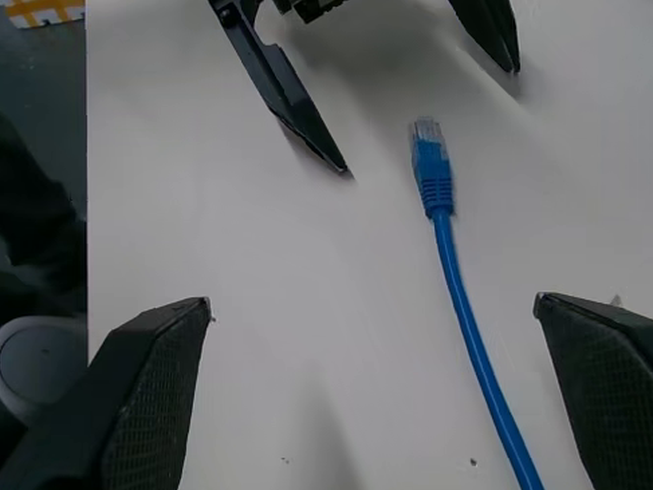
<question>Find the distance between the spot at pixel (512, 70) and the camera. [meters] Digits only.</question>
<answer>0.202</answer>
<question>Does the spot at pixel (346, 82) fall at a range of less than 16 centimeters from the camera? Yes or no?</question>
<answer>no</answer>
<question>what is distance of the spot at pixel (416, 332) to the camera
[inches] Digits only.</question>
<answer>6.5</answer>
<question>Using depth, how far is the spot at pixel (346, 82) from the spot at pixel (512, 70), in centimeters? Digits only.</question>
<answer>7.0</answer>
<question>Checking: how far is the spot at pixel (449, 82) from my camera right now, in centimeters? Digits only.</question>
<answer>22.3</answer>
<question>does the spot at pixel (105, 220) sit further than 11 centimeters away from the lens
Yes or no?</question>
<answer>yes</answer>
